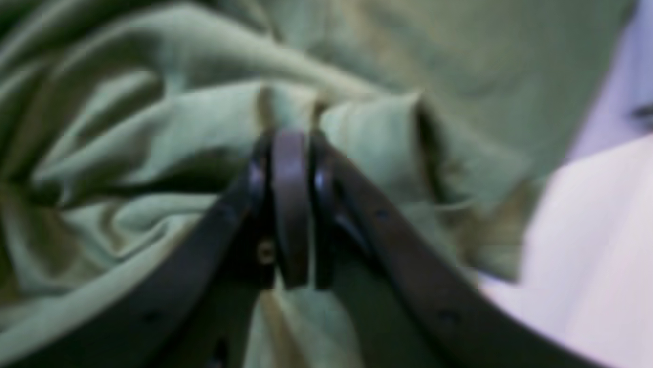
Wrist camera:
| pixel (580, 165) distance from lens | 7.5 inches |
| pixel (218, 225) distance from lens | 3.0 inches |
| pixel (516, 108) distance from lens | 7.4 inches |
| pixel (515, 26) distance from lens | 7.6 inches |
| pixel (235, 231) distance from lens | 3.0 inches |
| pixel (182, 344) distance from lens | 2.2 inches |
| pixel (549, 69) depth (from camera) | 7.7 inches |
